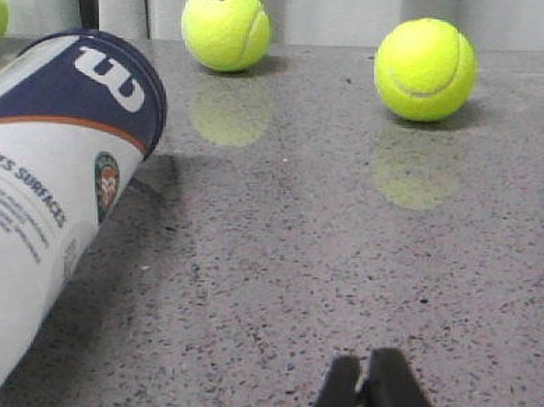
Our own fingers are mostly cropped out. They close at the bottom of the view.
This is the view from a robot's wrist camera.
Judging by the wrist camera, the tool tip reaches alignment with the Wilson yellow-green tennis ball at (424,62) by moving up.
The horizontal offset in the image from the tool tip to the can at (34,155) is 11.9 cm left.
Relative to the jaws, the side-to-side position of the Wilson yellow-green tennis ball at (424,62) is 3.0 cm right.
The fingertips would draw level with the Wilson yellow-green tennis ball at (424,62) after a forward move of 33.3 cm.
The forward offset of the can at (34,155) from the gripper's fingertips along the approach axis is 13.2 cm.
